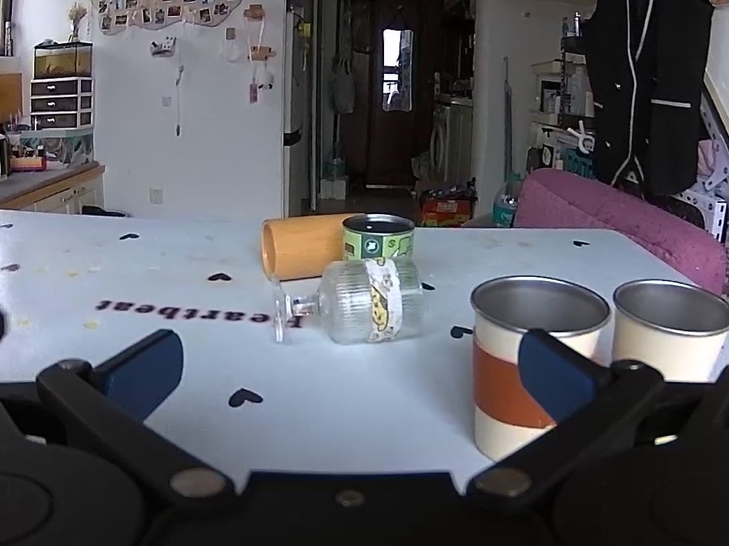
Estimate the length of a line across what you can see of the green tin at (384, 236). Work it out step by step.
Real size ≈ 7.1 cm
Edge pixels: (342, 238), (412, 236)
Apparent size = √((412 - 342)² + (238 - 236)²) = 70 px
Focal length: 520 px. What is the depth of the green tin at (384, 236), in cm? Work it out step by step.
Distance from the camera = focal length · real size / apparent size = 520 · 7.1 / 70 = 52.7 cm
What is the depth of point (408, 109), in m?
4.821
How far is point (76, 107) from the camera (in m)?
2.625
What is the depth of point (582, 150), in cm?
141.1
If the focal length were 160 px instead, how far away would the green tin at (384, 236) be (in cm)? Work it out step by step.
Distance from the camera = focal length · real size / apparent size = 160 · 7.1 / 70 = 16.2 cm
